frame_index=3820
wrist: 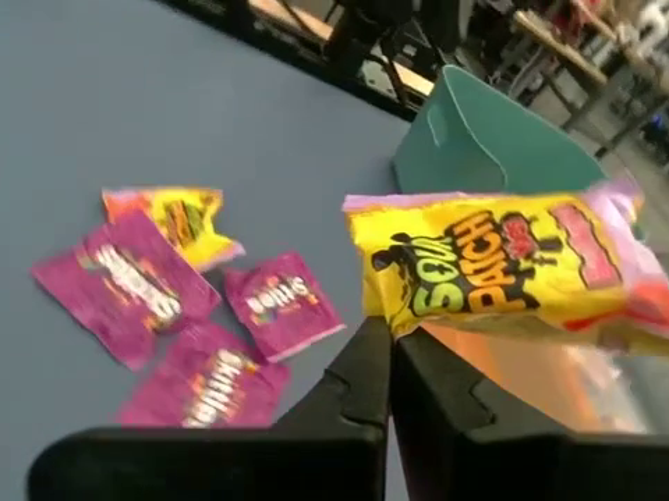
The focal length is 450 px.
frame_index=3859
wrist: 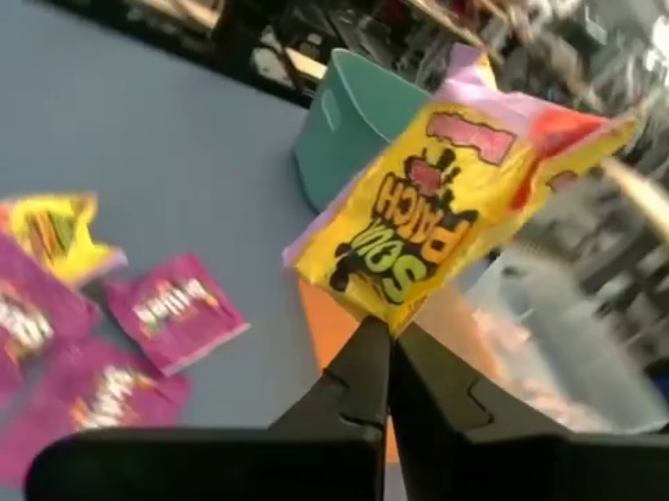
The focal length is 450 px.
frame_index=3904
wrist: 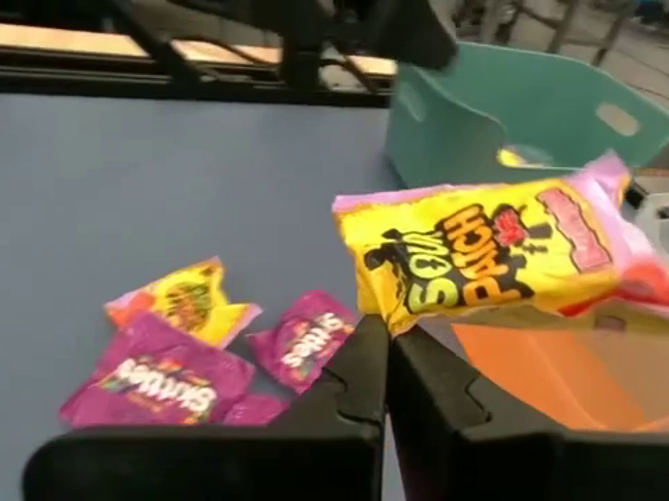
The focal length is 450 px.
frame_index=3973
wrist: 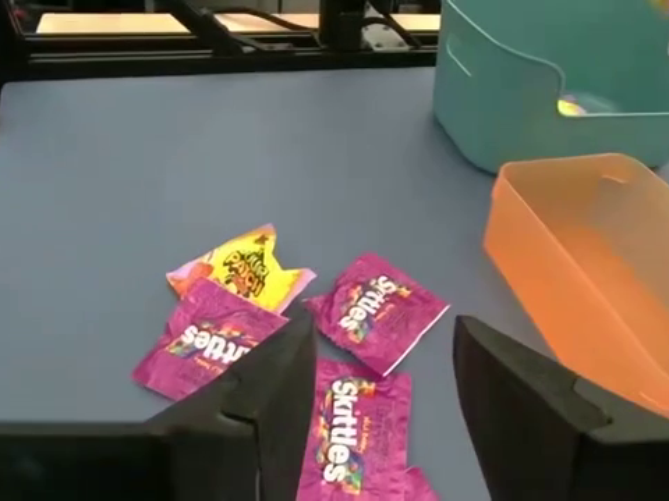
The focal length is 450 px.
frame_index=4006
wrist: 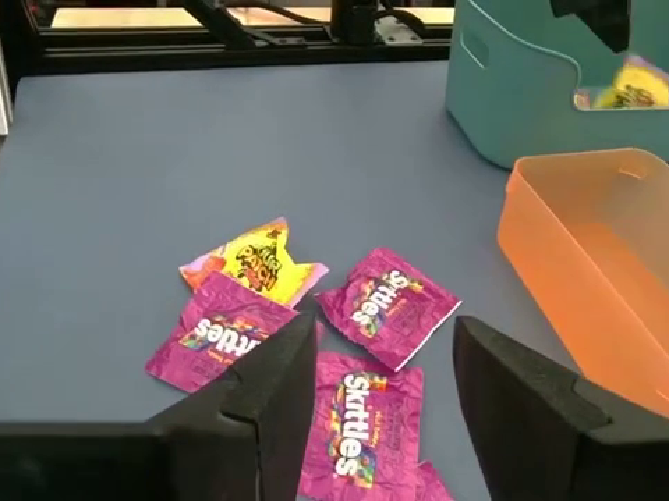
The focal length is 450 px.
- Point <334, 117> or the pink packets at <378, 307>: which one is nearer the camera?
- The pink packets at <378, 307>
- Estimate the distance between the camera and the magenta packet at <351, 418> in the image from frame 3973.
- 24.6 cm
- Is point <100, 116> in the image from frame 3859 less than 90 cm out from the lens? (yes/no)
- Yes
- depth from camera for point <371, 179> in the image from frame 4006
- 39.4 cm
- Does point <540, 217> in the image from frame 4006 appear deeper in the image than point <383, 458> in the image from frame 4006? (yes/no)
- Yes
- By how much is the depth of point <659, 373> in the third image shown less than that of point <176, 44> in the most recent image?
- 21.1 cm
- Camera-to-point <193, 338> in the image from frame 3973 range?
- 26.6 cm
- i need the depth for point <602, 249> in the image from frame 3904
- 9.3 cm
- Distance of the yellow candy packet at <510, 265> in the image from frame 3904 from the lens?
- 9.4 cm
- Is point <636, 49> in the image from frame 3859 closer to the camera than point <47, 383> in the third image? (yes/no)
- No
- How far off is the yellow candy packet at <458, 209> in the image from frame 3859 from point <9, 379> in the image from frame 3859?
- 23.5 cm
